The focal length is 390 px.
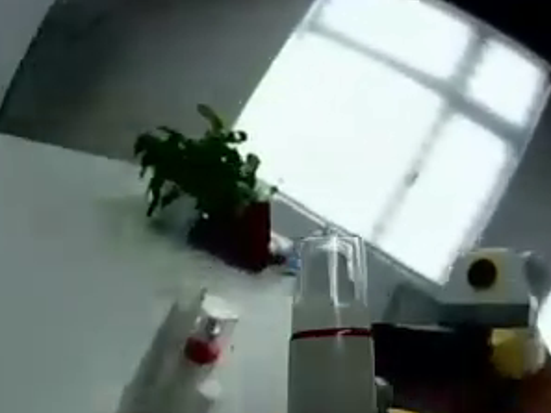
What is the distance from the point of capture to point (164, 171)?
1.05m

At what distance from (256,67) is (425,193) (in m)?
1.44

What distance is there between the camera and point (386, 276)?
246.3 cm

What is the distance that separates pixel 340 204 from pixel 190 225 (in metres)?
1.54

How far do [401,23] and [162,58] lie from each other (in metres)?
1.76

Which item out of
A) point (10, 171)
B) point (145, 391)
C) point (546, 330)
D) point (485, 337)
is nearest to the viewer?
point (485, 337)

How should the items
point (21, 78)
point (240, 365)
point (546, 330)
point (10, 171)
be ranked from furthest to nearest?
1. point (21, 78)
2. point (546, 330)
3. point (10, 171)
4. point (240, 365)

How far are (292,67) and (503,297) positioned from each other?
8.520 ft

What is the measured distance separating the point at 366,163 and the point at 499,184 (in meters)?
0.91

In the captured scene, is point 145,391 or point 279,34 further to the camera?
point 279,34

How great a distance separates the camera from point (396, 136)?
8.141 feet

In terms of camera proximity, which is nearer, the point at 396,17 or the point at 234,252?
the point at 234,252

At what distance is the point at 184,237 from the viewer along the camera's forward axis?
112.5 centimetres

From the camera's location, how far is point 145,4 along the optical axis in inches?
110.95

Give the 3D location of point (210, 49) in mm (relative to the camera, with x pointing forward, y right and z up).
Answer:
(2707, -488, 1158)

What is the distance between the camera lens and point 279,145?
8.706ft

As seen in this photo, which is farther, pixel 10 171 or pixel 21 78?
pixel 21 78

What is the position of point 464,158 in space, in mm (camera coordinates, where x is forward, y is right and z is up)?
(2378, 1240, 338)

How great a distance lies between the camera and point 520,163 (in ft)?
7.33

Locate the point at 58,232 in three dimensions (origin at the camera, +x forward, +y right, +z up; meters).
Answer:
(0.678, -0.421, -0.042)

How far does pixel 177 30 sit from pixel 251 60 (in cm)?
68.0

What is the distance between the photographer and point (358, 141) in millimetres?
2539

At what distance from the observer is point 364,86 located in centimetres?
252.4
